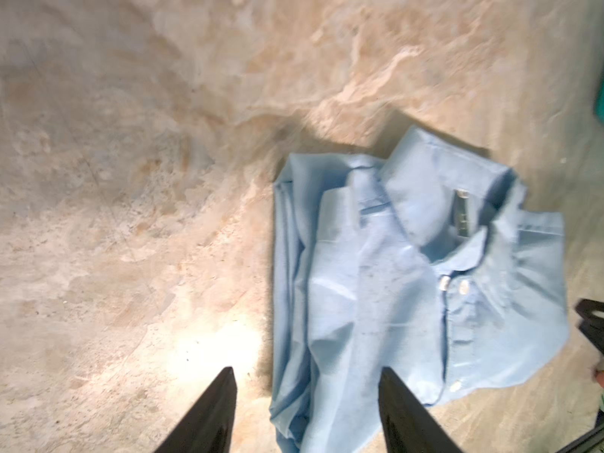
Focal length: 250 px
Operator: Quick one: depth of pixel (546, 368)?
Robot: 0.375 m
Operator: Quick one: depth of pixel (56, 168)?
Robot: 0.133 m
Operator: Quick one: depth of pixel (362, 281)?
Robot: 0.178 m
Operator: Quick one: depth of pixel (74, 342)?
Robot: 0.146 m
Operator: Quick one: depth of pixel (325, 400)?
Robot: 0.153 m
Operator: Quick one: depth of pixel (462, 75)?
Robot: 0.231 m
